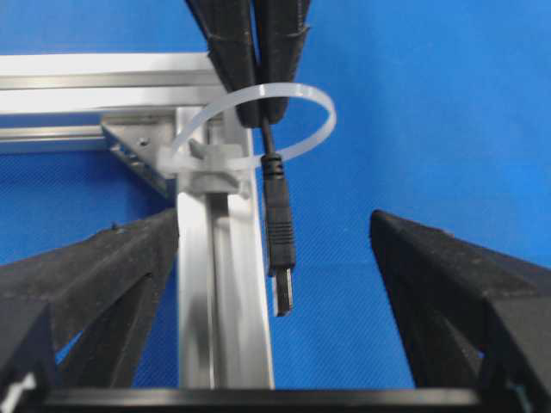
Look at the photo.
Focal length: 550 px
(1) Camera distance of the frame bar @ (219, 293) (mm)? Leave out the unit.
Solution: 185
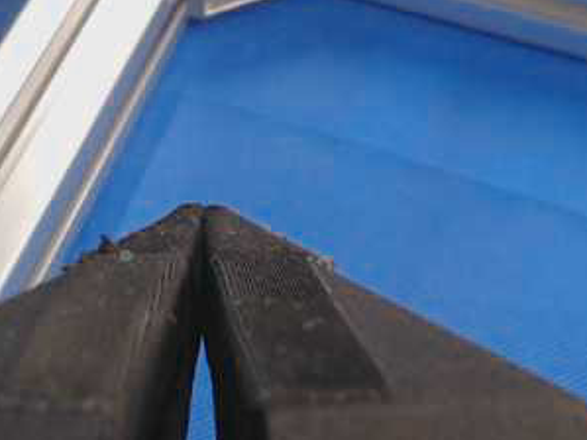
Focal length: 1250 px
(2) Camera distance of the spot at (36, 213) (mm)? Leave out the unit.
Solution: 239
